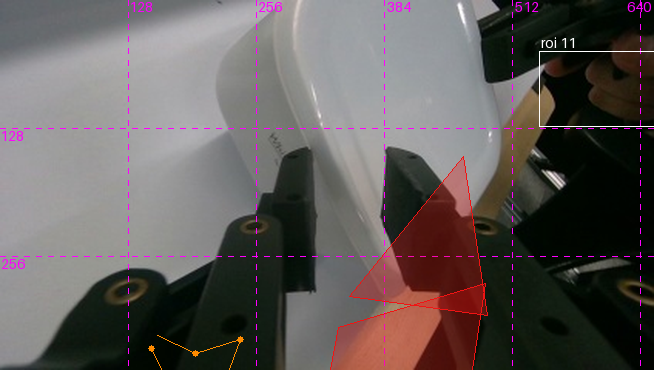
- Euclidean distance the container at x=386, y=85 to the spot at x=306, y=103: 1.7 inches
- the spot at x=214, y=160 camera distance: 6.6 inches
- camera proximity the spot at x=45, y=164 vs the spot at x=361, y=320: the spot at x=45, y=164
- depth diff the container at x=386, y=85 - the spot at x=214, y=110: -1.9 inches
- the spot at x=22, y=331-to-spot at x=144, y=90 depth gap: 2.2 inches
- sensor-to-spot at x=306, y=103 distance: 4.1 inches
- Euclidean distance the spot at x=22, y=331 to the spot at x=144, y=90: 4.4 inches
